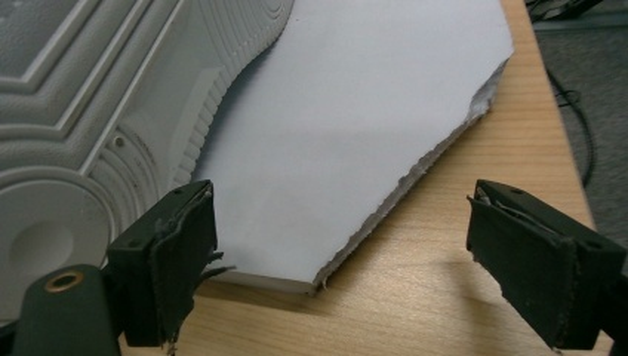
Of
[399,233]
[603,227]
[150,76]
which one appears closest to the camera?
[150,76]

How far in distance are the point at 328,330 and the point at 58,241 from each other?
8.5 centimetres

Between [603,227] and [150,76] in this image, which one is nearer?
[150,76]

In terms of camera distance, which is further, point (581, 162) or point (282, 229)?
point (581, 162)

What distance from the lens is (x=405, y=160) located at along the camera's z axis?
0.121 metres

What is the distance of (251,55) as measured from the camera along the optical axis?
15.7 cm

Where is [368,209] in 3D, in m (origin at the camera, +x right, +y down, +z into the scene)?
(0.019, 0.011, 0.113)

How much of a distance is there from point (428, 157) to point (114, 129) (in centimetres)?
10.6

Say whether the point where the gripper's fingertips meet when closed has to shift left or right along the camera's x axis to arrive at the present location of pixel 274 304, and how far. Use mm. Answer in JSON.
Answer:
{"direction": "left", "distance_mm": 23}

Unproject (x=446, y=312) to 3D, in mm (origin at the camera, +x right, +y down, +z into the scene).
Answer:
(45, 45, 108)

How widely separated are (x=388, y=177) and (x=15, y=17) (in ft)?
0.363

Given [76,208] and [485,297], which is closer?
[76,208]

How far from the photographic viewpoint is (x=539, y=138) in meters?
0.136

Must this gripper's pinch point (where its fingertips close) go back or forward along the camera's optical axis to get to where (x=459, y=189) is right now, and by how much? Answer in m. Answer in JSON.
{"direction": "forward", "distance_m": 0.019}

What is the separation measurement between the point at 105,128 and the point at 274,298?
81 millimetres

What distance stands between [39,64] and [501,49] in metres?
0.164

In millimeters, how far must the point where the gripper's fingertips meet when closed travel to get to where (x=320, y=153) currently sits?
26

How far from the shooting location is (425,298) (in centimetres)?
11.2

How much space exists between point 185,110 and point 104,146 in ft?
0.119

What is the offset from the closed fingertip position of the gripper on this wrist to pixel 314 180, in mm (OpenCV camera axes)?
(-8, -6, 13)

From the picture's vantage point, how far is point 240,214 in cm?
12.4

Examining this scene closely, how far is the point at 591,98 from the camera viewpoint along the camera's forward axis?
89.3 centimetres

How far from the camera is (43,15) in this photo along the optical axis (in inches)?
2.93

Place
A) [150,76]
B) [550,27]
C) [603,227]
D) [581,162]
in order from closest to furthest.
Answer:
[150,76] < [603,227] < [581,162] < [550,27]

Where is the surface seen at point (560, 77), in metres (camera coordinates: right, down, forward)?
(0.741, -0.299, 0.956)

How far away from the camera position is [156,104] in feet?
0.347

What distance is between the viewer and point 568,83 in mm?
938
